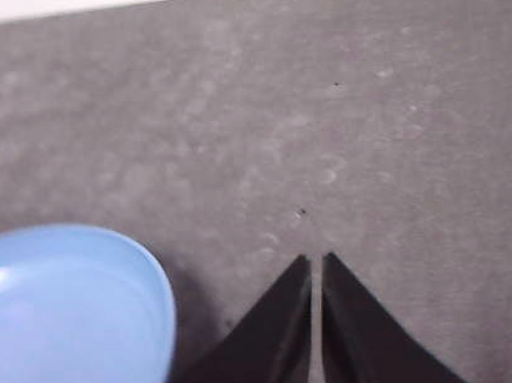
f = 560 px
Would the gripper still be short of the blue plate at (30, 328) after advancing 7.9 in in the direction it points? No.
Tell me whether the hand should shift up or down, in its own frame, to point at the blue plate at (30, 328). Down.
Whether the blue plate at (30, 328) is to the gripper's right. No.
